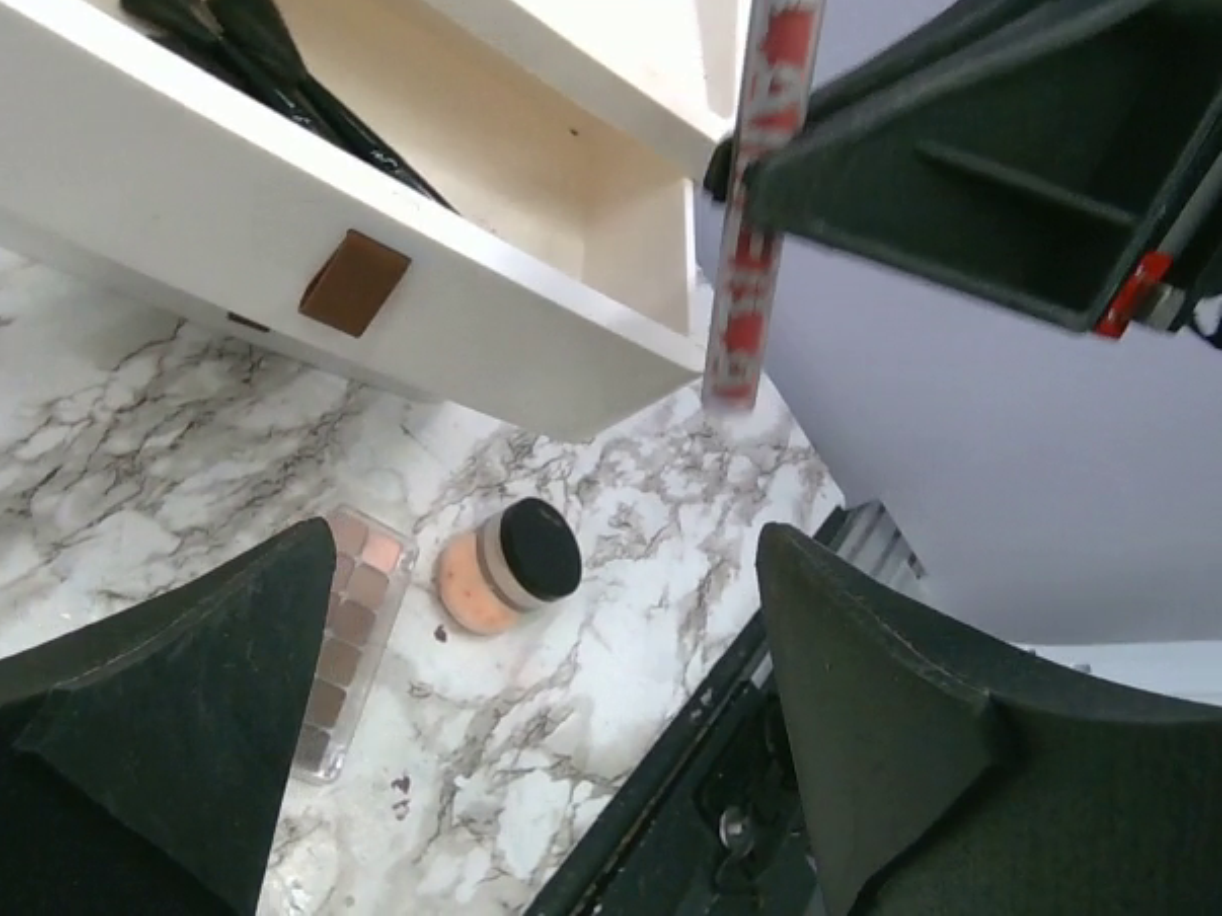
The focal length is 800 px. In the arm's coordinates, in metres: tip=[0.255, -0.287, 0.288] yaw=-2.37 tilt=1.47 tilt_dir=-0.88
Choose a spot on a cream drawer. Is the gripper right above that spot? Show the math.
Cream drawer: at (540, 307)
Spot straight below the gripper: (161, 758)
Offset right in the image: about 0.031 m
Offset up in the image: about 0.109 m
Image right, in the arm's axes = (cos(yaw), sin(yaw)) = (cos(-2.37), sin(-2.37)) = (-0.717, -0.697)
Image up, in the arm's axes = (-sin(yaw), cos(yaw)) = (0.697, -0.717)
Move = offset right * image right + offset up * image up = 0.031 * (-0.717, -0.697) + 0.109 * (0.697, -0.717) = (0.054, -0.100) m
Goal = tip + move = (0.255, -0.287) + (0.054, -0.100) = (0.309, -0.387) m
Length of the move = sqrt(0.054^2 + (-0.100)^2) = 0.114 m
Lined up (within 0.02 m)? 0.114 >= 0.02, so no
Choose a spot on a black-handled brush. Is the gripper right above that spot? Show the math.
Black-handled brush: at (242, 5)
Spot straight below the gripper: (161, 758)
Offset right in the image: about -0.079 m (measured parallel to the ground, though from here the point appears right of the landing spot)
Offset up in the image: about 0.208 m
Image right, in the arm's axes = (cos(yaw), sin(yaw)) = (cos(-2.37), sin(-2.37)) = (-0.717, -0.697)
Image up, in the arm's axes = (-sin(yaw), cos(yaw)) = (0.697, -0.717)
Move = offset right * image right + offset up * image up = -0.079 * (-0.717, -0.697) + 0.208 * (0.697, -0.717) = (0.202, -0.094) m
Goal = tip + move = (0.255, -0.287) + (0.202, -0.094) = (0.457, -0.381) m
Length of the move = sqrt(0.202^2 + (-0.094)^2) = 0.223 m
Lined up (within 0.02 m)? 0.223 >= 0.02, so no
